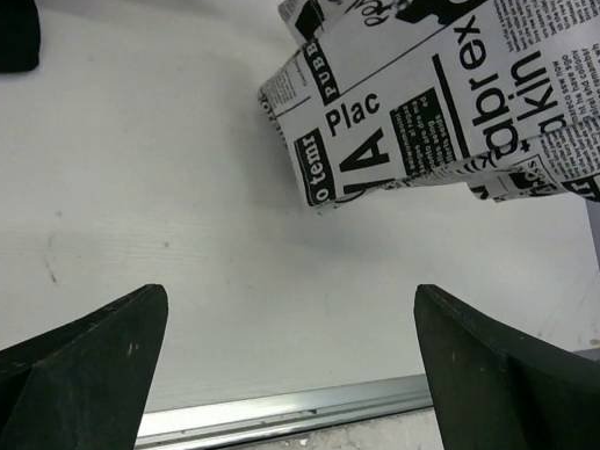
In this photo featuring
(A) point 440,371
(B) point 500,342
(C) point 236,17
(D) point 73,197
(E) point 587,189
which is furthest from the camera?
(C) point 236,17

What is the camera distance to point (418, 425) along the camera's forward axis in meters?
0.501

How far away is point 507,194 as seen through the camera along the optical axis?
0.333 meters

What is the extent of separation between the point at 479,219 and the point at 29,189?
55.1 centimetres

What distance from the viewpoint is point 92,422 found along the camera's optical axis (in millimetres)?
99

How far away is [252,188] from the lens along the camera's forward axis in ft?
1.563

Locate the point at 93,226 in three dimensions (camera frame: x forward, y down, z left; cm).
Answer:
(39.2, 0.2, 17.8)

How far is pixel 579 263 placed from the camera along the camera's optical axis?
74.3cm

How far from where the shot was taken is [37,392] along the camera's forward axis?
0.261 ft

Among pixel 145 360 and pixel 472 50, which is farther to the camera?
pixel 472 50

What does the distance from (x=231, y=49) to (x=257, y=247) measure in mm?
222

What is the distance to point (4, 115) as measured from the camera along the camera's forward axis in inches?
14.94

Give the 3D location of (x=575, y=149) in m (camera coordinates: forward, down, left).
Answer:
(0.269, -0.046, -0.165)

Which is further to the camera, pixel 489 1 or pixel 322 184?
pixel 322 184

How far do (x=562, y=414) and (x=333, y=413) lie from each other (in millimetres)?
433

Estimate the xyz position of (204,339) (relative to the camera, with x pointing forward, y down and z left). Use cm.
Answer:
(41.5, 10.6, 8.8)

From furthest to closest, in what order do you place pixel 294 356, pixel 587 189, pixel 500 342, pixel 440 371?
1. pixel 294 356
2. pixel 587 189
3. pixel 440 371
4. pixel 500 342

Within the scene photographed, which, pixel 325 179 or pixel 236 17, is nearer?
pixel 325 179

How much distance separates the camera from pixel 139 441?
369 mm

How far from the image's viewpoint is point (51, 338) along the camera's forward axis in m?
0.097

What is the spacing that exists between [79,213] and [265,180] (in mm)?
184

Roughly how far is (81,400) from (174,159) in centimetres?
37.0

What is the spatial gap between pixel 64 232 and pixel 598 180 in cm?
39.4
